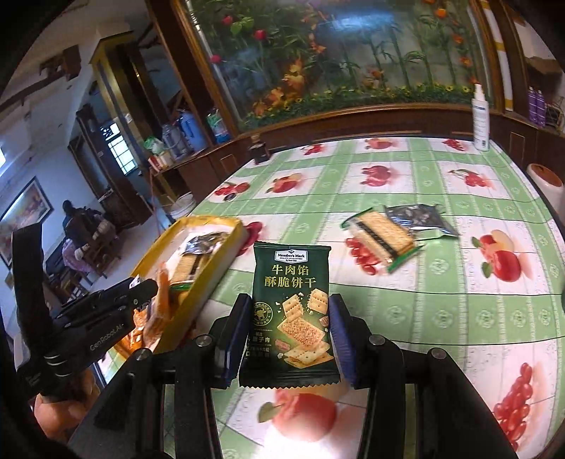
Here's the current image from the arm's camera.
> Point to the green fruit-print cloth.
(406, 304)
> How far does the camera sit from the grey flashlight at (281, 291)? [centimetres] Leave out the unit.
grey flashlight not found
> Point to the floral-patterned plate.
not in the image
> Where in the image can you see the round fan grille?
no round fan grille in view
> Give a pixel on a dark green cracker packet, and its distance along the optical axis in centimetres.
(291, 282), 12.5 centimeters
